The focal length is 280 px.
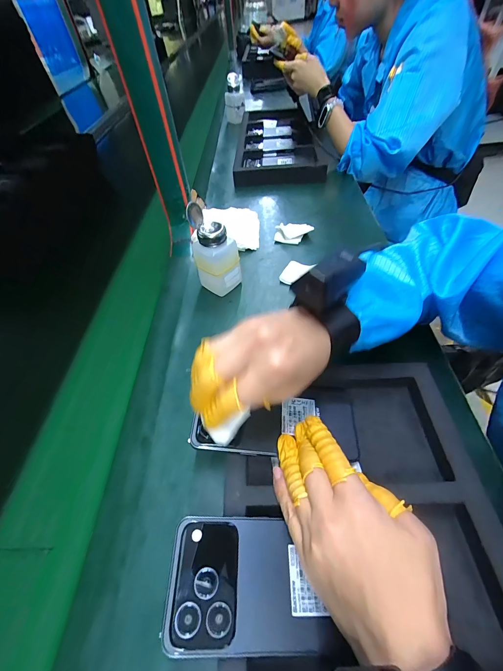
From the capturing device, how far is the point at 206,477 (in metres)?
0.28

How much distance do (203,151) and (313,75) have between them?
0.30 metres

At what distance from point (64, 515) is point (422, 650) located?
0.30 m

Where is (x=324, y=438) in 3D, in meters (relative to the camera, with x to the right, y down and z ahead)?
(0.061, 0.086, 0.237)

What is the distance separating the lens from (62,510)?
0.916 feet

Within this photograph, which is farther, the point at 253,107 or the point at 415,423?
the point at 253,107

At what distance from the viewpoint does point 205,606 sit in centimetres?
19.0

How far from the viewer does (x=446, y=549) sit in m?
0.23

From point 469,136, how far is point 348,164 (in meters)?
0.30

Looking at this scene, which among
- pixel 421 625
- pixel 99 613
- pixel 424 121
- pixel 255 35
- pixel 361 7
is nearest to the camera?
pixel 421 625

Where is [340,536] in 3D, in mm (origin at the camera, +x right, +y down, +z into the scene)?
(58, 130, 184)

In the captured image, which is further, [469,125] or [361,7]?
[469,125]

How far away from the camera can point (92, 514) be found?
0.28 m

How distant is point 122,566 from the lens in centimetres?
24.2

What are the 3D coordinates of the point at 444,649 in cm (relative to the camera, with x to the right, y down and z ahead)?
(10.4, 17.0, 15.3)

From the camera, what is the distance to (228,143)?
3.120ft

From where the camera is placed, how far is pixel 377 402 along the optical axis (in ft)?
1.03

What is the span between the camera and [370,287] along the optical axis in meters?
0.26

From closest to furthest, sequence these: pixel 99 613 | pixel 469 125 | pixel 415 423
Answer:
pixel 99 613, pixel 415 423, pixel 469 125

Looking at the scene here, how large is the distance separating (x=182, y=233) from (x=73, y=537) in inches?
17.25

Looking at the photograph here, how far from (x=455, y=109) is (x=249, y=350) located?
71.0 centimetres

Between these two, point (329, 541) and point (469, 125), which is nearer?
point (329, 541)

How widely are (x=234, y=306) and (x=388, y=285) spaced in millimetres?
233
